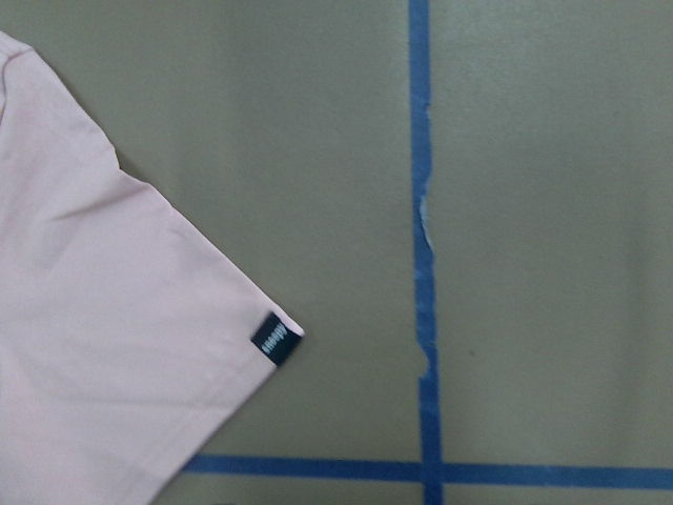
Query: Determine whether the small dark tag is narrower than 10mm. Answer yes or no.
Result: no
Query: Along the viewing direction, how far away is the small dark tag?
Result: around 247mm
